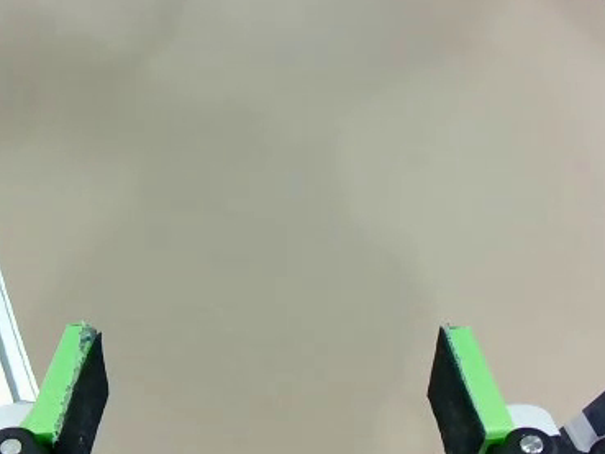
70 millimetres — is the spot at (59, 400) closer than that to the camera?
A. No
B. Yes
A.
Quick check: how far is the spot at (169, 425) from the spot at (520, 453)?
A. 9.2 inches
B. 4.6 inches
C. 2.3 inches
A.
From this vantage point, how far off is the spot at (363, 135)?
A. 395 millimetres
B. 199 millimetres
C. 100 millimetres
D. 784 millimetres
A.
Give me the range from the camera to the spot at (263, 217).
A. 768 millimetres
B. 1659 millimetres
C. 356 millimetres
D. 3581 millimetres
C.
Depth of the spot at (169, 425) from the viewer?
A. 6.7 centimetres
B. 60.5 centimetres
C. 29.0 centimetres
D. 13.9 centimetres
C.
